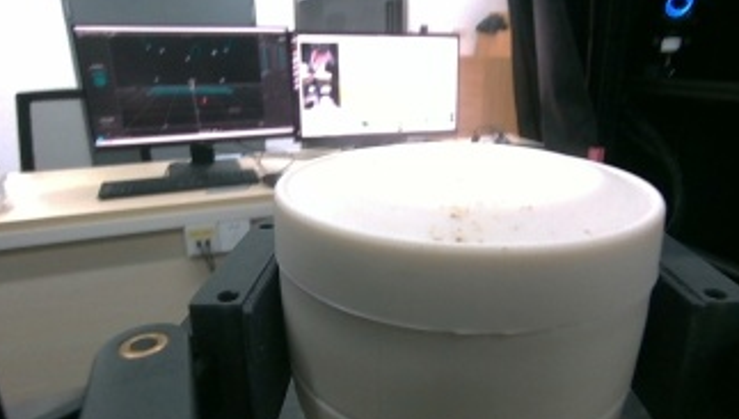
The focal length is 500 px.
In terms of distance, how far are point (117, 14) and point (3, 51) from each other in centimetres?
59.7

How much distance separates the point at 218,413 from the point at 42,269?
1285 mm

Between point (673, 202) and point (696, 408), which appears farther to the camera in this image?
point (673, 202)

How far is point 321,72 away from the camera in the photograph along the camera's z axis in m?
1.635

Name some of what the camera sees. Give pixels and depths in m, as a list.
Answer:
- container [465, 291]: 0.056 m

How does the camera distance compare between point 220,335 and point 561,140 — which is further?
point 561,140

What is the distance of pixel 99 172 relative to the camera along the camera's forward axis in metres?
1.634

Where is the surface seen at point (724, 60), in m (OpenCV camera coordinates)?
(0.840, -0.353, 1.123)

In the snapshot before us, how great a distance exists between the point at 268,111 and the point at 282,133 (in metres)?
0.086

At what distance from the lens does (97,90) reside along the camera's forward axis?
1452mm

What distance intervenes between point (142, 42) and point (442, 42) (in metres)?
0.937

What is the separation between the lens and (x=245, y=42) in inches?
61.58

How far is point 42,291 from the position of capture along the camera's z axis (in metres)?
1.158

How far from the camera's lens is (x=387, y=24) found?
323.6 cm

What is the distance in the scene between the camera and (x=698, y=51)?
46.37 inches

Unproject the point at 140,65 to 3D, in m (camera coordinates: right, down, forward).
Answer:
(-0.658, -0.416, 1.477)

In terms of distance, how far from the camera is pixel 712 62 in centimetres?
114.9
